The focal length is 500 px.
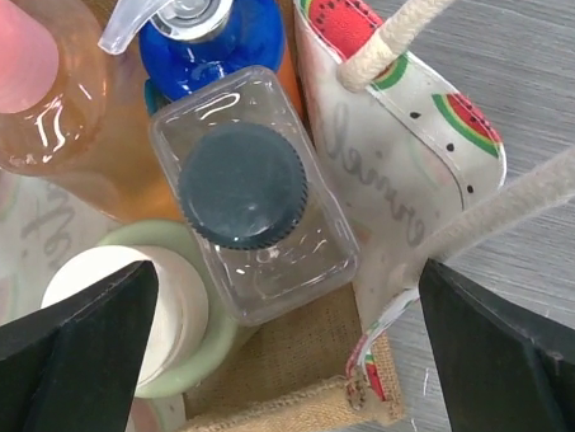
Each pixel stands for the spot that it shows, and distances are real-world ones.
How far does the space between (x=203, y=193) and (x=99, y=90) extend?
0.186ft

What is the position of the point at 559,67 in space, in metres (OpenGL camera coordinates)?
(0.168, 0.092, -0.303)

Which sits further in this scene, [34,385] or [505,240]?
[505,240]

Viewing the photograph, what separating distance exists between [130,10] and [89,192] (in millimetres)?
82

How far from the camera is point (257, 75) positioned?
0.157 metres

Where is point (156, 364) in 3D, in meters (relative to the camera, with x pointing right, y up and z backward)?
(-0.041, -0.046, -0.157)

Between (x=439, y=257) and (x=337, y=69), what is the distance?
0.076m

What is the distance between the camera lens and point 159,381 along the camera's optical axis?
0.169m

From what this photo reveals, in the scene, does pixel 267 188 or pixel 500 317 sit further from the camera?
pixel 267 188

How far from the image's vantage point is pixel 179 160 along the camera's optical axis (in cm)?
15.6

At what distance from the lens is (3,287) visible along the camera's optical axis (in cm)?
20.5

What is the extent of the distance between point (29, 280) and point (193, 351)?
9.0 cm

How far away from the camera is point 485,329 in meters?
0.098

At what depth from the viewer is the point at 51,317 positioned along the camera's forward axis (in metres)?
0.101

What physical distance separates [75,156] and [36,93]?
0.024 m

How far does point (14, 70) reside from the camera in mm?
135

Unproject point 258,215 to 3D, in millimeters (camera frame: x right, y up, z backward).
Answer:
(-8, 0, -132)

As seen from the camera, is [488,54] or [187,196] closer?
[187,196]

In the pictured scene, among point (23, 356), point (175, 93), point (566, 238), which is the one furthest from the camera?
point (566, 238)

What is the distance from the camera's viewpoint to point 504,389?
0.090 metres

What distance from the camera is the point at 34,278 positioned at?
22.2cm

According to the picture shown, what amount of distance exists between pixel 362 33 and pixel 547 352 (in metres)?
0.121

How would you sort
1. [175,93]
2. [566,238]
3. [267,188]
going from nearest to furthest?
[267,188] < [175,93] < [566,238]
